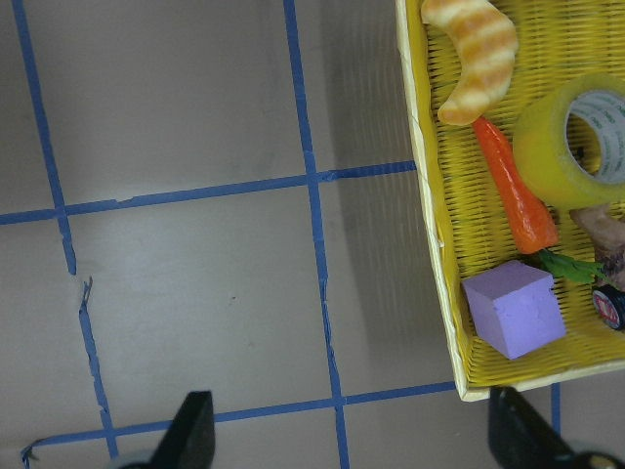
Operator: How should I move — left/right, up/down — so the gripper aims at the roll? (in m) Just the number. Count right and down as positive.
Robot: [0.181, -0.089]
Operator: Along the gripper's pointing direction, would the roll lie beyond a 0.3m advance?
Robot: no
